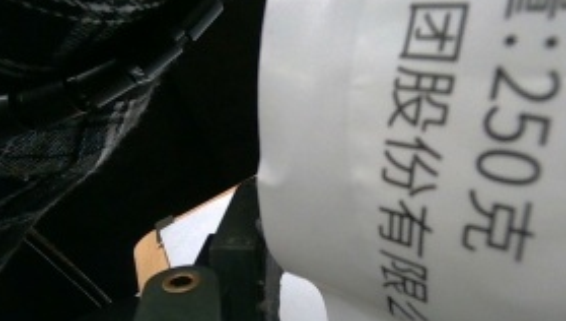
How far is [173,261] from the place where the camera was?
404 mm

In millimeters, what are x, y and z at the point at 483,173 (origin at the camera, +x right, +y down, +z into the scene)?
(24, 2, 51)

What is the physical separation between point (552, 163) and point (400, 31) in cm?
2.5

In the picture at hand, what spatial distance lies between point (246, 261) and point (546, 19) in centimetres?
6.2

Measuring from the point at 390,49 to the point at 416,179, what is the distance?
0.017m

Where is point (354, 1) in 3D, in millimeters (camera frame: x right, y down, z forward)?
(10, -22, 62)

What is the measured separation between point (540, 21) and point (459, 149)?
0.016 meters

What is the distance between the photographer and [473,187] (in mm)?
52

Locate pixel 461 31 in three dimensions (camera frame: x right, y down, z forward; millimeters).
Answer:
(21, -15, 52)

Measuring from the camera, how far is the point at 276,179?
0.241ft

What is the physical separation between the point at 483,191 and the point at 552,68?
0.016 m

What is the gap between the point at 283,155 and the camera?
0.072m

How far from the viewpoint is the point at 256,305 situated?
0.086m

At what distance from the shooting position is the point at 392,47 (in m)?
0.058

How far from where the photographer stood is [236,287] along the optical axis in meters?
0.085

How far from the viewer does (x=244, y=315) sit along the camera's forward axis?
0.281ft

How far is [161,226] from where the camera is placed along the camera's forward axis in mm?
456
